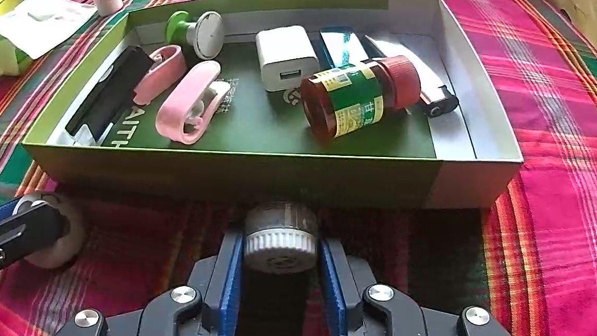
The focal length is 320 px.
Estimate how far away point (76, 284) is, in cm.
12.3
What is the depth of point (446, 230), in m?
0.123
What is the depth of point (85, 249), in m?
0.136
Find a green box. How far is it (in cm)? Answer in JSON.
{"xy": [464, 143], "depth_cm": 14.7}
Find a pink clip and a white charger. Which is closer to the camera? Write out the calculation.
Pink clip: at (190, 105), depth ≈ 15.5 cm
White charger: at (286, 53), depth ≈ 17.6 cm
Depths: 15.5 < 17.6
Closer: pink clip
